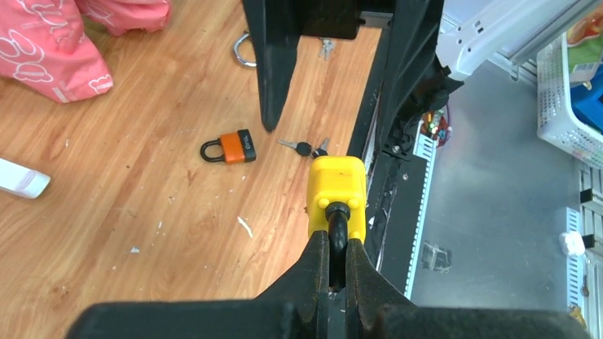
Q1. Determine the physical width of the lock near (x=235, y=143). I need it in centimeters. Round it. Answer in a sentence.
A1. To grasp the lock near (x=235, y=143), the gripper must open about 4 centimeters.

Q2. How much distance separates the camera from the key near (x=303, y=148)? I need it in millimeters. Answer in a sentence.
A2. In camera coordinates, the key near (x=303, y=148) has a depth of 550 millimeters.

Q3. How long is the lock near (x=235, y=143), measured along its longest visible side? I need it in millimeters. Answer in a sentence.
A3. Along its longest axis, the lock near (x=235, y=143) measures 74 millimeters.

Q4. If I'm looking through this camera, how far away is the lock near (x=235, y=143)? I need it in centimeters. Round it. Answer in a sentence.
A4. The range from the camera to the lock near (x=235, y=143) is 49 centimeters.

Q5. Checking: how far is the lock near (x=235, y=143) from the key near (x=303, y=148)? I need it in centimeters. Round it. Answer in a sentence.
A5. distance from the lock near (x=235, y=143) to the key near (x=303, y=148) is roughly 11 centimeters

